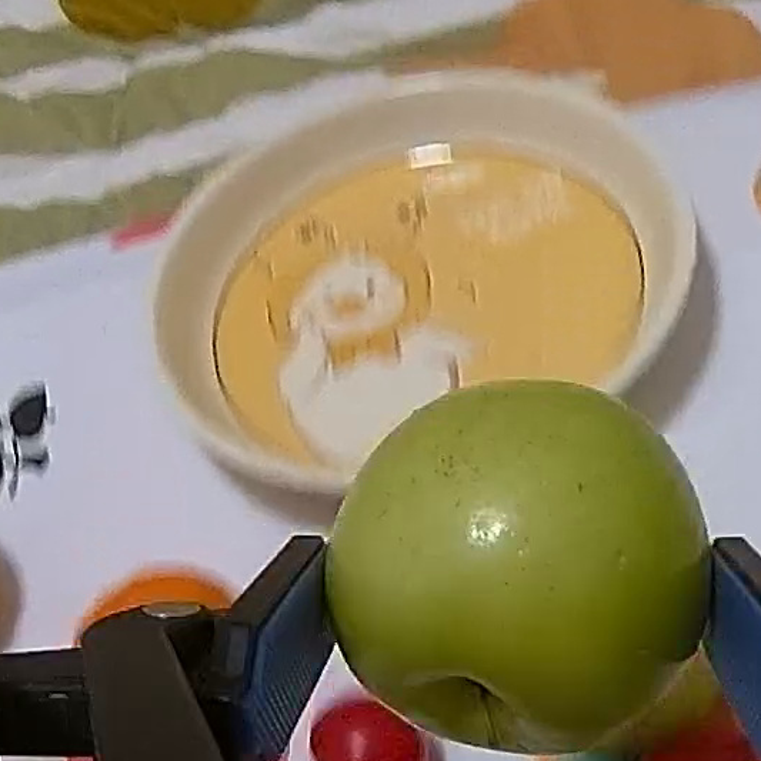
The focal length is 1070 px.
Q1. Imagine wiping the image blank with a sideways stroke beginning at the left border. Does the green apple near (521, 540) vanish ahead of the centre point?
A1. No

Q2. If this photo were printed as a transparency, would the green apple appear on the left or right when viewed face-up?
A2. Right

